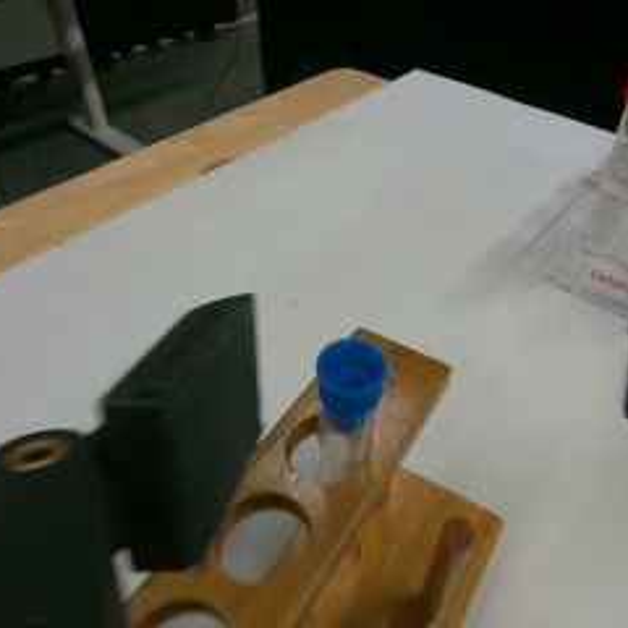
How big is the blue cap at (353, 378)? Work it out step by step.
True span ≈ 2.1 cm
Edges: (353, 338), (353, 430)
Apparent span = 430 - 338 = 92 px
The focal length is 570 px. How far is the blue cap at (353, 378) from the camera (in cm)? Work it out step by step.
Distance from the camera = focal length × true span / apparent span = 570 × 2.1 / 92 = 13.0 cm
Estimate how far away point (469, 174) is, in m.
0.44
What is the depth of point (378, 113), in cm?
50.9
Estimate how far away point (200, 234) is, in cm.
36.3
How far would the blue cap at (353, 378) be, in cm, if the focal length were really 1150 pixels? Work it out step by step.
Distance from the camera = focal length × true span / apparent span = 1150 × 2.1 / 92 = 26.2 cm
